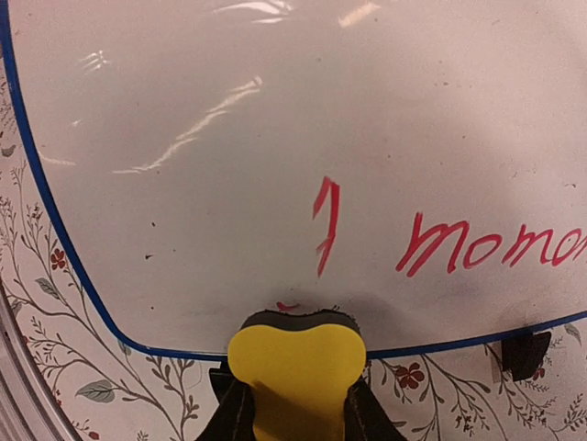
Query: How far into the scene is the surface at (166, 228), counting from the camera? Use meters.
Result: Estimated at 0.098 m.
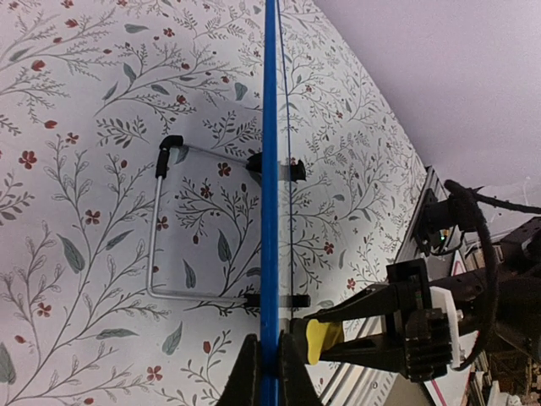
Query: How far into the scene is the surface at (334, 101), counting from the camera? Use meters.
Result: Estimated at 0.493 m.
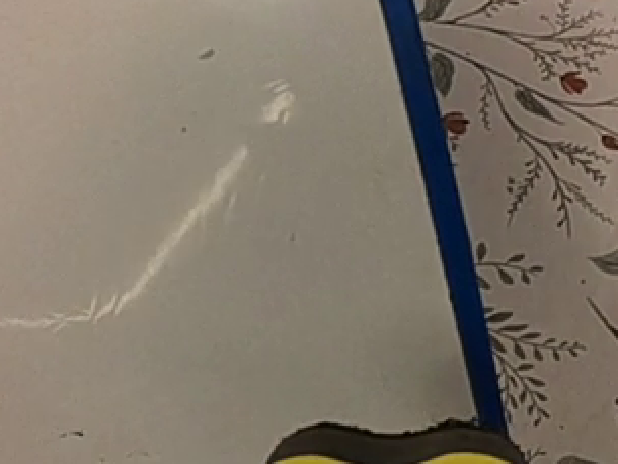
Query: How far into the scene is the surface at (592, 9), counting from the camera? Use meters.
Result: Estimated at 0.274 m.
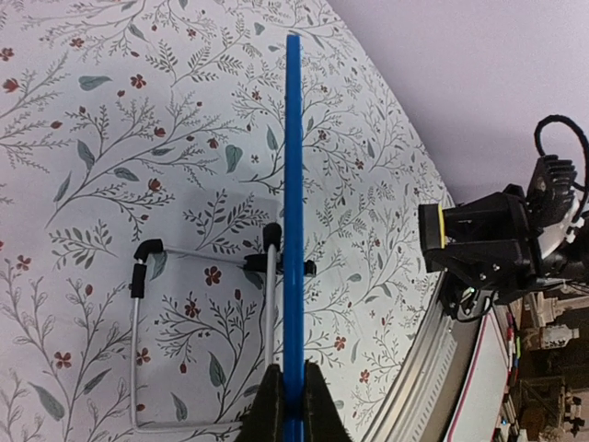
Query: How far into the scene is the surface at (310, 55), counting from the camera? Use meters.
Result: Estimated at 0.453 m.
